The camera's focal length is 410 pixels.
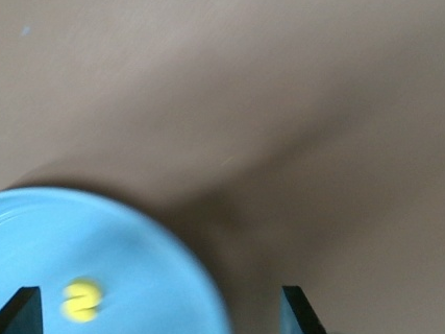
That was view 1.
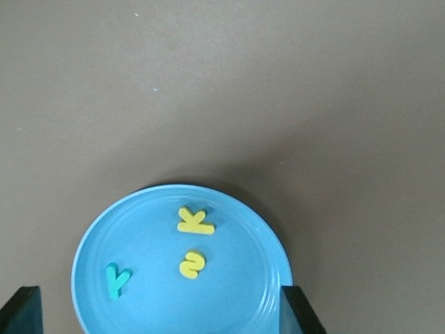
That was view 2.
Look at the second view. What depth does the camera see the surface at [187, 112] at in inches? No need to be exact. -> 14
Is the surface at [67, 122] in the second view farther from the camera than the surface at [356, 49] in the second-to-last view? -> yes
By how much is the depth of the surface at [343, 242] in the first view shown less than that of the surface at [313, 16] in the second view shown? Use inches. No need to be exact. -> 4
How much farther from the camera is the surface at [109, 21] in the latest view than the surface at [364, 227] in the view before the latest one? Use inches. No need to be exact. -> 4
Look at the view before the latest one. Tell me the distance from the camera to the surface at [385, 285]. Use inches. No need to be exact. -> 10
